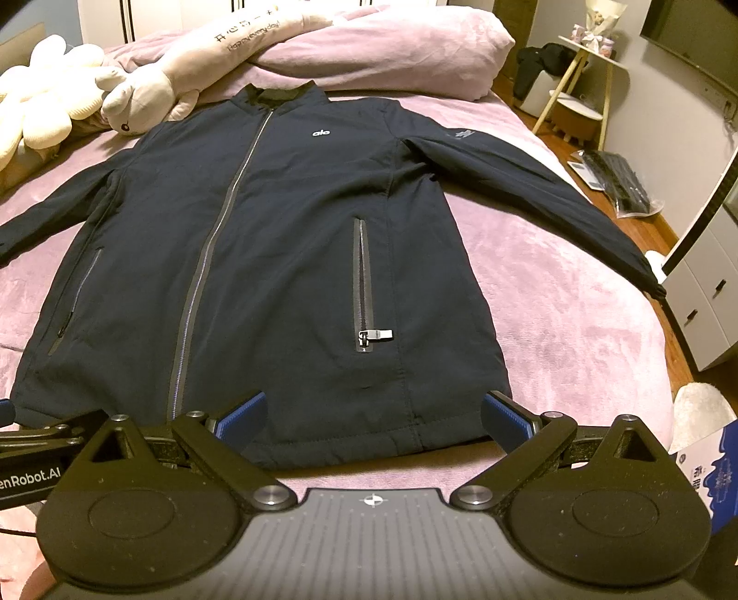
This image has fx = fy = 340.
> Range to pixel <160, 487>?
approx. 4.7 centimetres
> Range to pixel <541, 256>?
approx. 37.9 centimetres
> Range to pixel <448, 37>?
approx. 58.3 centimetres
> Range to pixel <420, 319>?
approx. 30.8 centimetres
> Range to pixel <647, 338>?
approx. 33.4 centimetres
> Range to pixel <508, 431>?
approx. 10.7 centimetres
